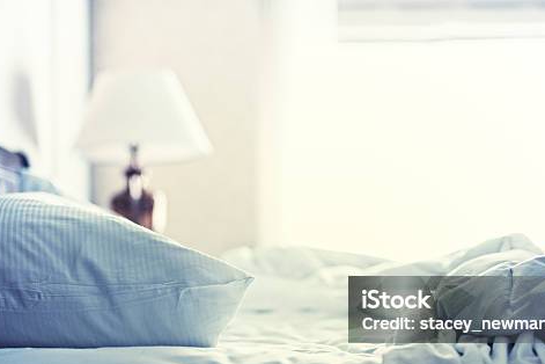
**For my lab report, what is the width of the table lamp, in metres? Just the number.**
0.4

